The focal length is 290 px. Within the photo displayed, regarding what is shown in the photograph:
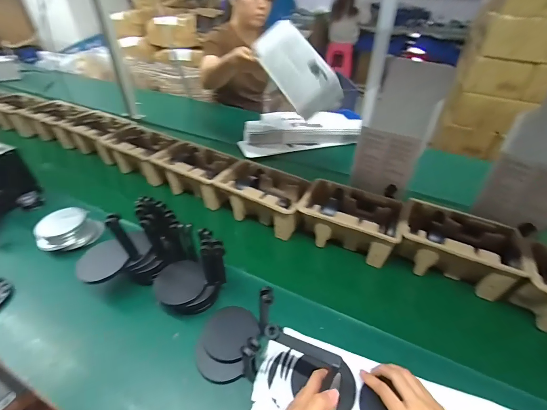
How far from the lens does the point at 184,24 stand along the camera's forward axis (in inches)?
78.19

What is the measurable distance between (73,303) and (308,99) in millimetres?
793

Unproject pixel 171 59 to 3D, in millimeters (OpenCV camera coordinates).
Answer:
(-767, -1093, 2179)

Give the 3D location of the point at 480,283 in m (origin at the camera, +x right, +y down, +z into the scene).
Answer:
(0.423, 0.161, 0.592)

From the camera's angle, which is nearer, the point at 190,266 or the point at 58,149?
the point at 190,266

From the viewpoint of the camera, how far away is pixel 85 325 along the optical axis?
0.584 metres

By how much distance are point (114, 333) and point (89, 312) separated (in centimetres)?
6.9

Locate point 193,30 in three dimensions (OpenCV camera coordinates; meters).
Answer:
(-0.545, -1.197, 1.979)

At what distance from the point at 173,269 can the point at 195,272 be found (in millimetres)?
43

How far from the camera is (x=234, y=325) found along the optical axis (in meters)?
0.538

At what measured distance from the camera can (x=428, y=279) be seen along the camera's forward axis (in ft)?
2.204

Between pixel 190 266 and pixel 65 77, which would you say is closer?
pixel 190 266

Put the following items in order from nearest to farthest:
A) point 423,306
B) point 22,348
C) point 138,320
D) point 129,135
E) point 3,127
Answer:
point 22,348, point 138,320, point 423,306, point 129,135, point 3,127

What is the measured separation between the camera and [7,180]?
766 mm

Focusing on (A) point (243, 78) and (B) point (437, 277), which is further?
(A) point (243, 78)

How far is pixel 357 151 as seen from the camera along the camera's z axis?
76.6cm

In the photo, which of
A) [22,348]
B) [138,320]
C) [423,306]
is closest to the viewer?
[22,348]

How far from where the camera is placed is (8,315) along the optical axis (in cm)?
55.6

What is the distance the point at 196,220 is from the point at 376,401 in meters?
0.671

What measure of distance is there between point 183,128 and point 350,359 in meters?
1.725

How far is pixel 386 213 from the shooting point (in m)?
0.659

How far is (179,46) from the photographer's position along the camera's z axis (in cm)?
207.1

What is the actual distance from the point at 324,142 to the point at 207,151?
1.507 feet
